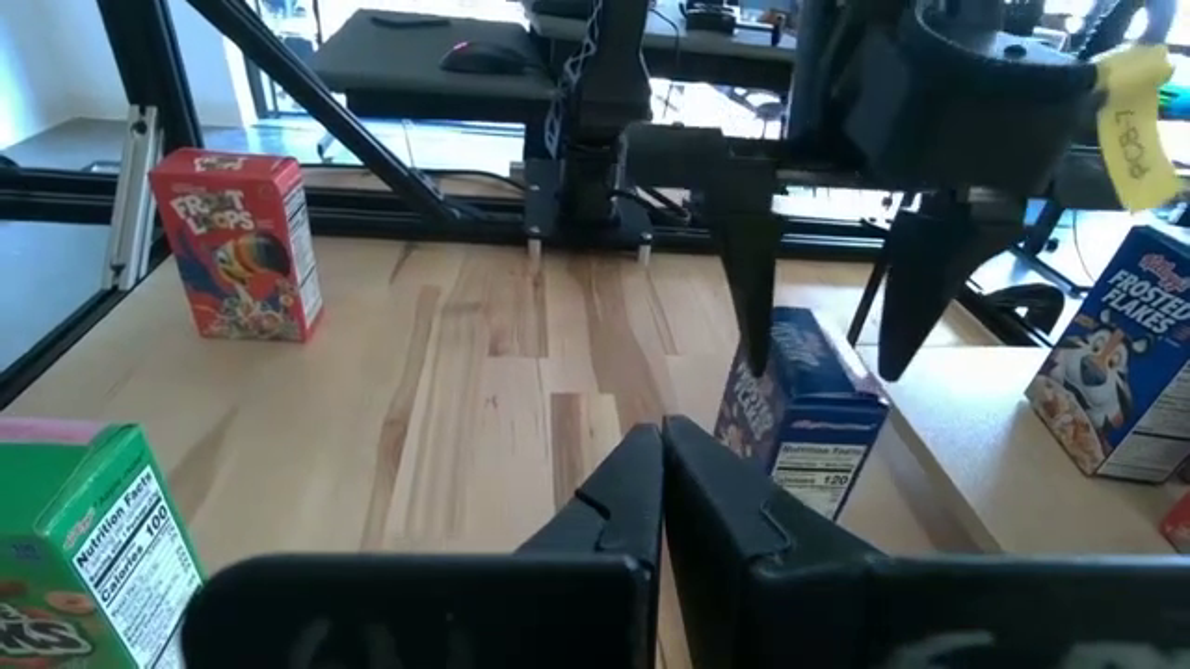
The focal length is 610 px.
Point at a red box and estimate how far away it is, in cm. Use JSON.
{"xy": [229, 196], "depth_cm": 36.3}
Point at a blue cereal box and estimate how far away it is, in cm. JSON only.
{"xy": [1109, 389], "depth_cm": 31.7}
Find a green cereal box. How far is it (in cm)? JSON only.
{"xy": [101, 575], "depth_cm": 17.6}
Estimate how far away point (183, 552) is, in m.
0.215
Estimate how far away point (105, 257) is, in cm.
48.8
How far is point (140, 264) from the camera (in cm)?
46.5
